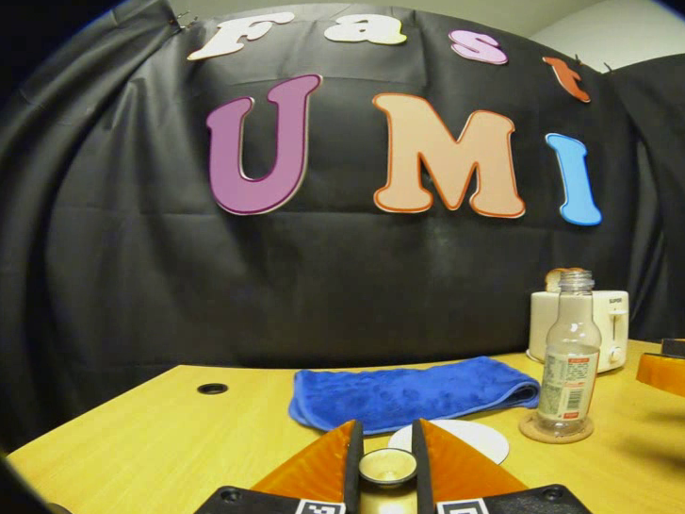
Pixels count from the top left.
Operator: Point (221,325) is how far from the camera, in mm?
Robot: Roughly 561 millimetres from the viewpoint.
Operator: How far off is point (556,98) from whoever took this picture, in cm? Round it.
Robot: Maybe 60 centimetres.
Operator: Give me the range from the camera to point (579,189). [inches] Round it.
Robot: 22 inches or so.
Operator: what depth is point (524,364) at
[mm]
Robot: Its depth is about 478 millimetres.
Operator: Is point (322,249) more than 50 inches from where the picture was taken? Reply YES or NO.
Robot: NO
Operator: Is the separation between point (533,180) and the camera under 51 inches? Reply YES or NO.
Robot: YES
